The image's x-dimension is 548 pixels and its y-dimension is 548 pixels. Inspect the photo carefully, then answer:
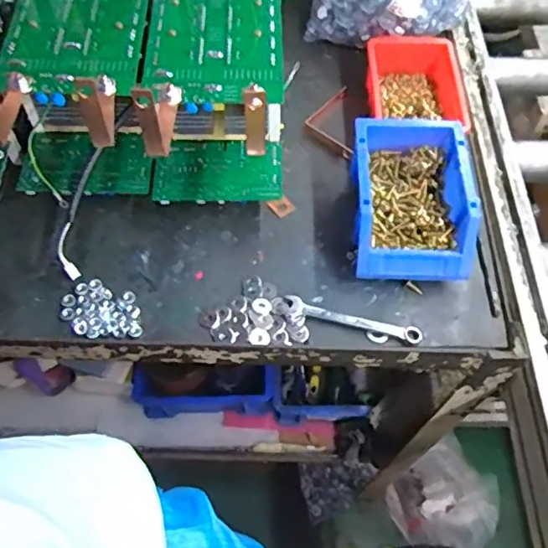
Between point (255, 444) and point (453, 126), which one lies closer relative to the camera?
point (453, 126)

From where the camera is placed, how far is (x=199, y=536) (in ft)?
1.222

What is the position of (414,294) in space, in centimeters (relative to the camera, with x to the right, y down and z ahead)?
(13.4, 2.0, 55.8)

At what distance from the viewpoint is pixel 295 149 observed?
0.651m

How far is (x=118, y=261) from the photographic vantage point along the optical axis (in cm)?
56.4

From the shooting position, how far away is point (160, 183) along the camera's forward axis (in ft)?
1.872

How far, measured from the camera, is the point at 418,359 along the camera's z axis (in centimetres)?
53.3

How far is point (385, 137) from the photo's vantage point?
1.900 feet

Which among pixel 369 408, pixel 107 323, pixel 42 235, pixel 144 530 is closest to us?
pixel 144 530

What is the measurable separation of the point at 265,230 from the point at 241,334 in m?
0.121

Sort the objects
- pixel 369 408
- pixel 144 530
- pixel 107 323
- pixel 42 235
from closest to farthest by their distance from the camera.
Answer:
pixel 144 530, pixel 107 323, pixel 42 235, pixel 369 408

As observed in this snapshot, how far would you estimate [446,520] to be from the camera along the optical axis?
3.481 ft

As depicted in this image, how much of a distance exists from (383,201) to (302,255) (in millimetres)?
95

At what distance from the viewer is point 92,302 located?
53.8 cm

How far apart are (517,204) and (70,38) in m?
0.483

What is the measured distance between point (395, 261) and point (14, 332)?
0.350m

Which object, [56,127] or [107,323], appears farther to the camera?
[56,127]

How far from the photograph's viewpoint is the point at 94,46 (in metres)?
0.529

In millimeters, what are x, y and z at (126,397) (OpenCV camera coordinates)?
(-224, 187, 885)

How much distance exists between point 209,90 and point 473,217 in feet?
0.846

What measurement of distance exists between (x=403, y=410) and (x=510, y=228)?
293mm

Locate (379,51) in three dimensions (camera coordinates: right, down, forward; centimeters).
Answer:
(12.1, -25.7, 67.4)

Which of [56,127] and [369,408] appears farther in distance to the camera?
[369,408]
